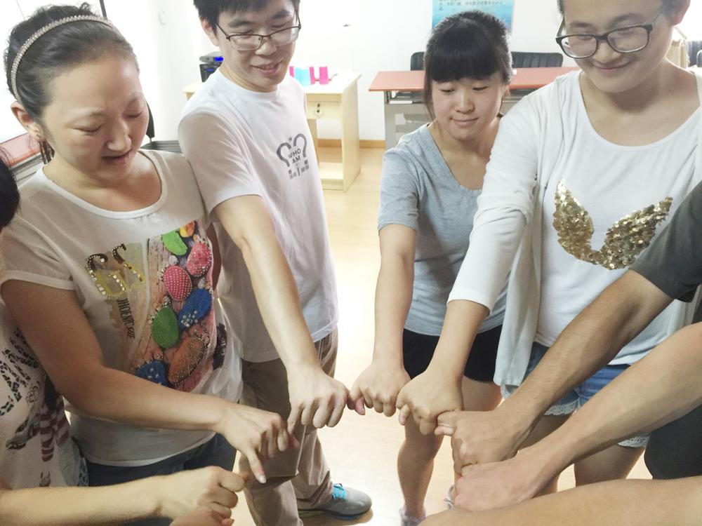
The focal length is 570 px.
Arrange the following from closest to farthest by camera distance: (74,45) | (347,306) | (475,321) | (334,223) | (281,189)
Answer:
1. (74,45)
2. (475,321)
3. (281,189)
4. (347,306)
5. (334,223)

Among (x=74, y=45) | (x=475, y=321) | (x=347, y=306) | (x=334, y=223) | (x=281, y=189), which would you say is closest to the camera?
(x=74, y=45)

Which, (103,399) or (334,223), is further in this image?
(334,223)

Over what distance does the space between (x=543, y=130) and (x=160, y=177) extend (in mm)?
736

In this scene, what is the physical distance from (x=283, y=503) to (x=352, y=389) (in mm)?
647

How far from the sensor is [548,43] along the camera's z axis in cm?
479

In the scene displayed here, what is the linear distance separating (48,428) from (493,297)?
0.83 m

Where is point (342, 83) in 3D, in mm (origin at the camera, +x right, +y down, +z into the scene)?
(-63, -1389, 4434)

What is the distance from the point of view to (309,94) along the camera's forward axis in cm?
429

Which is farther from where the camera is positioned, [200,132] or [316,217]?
[316,217]

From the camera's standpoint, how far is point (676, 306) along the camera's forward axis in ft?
3.59

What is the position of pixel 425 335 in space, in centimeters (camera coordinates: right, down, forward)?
(19, 18, 145)

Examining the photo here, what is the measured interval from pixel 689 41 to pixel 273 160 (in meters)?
4.37

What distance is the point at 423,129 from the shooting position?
1.37 metres

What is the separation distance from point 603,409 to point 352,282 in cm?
247

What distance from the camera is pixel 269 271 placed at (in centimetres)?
112

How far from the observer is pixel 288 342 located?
43.5 inches

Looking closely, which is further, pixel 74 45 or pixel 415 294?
pixel 415 294

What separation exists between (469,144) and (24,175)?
1737mm

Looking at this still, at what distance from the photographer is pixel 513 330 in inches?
48.6

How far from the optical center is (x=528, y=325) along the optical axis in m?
1.22

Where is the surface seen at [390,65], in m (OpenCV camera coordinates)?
(0.36, -1.78, 5.16)

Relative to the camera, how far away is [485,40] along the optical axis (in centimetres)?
123
